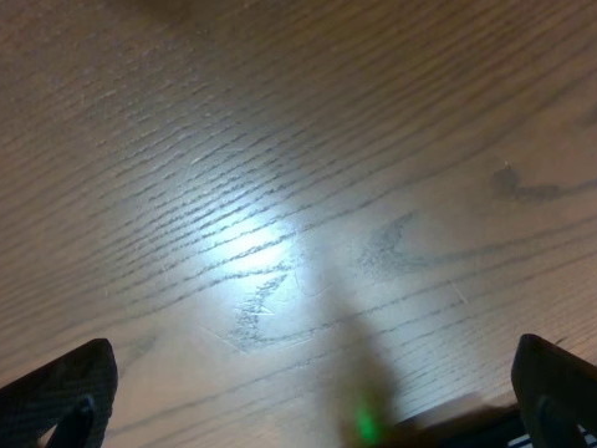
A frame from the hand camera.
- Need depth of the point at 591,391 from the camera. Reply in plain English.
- It's roughly 6.8 centimeters from the lens.
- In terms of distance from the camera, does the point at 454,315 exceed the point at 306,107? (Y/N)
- Y.
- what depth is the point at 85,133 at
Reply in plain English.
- I'd say 17.9 centimeters.
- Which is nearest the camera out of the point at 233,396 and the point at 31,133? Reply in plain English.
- Should be the point at 31,133.
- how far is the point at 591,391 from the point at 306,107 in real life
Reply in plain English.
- About 14.9 centimeters apart.
